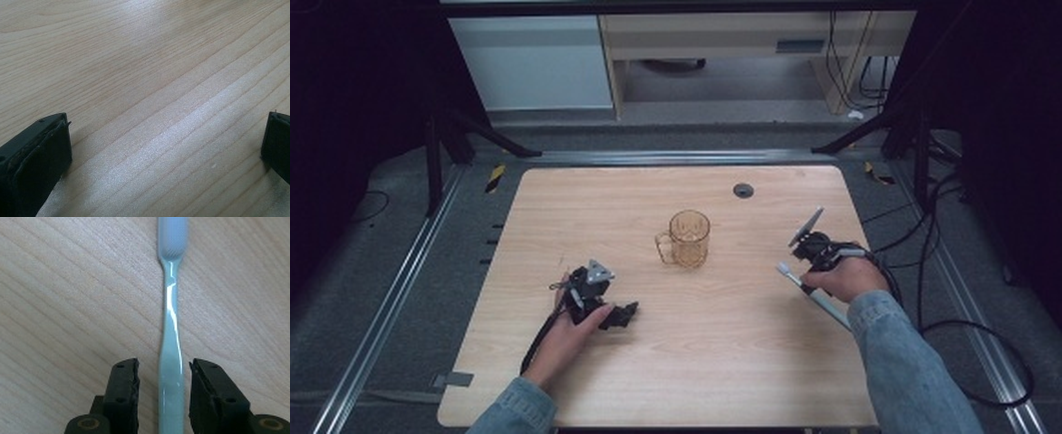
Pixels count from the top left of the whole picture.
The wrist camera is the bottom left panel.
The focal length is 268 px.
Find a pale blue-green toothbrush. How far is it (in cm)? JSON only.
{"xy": [171, 340], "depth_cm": 13.0}
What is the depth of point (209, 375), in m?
0.087
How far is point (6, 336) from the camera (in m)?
0.128
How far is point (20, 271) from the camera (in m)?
0.124
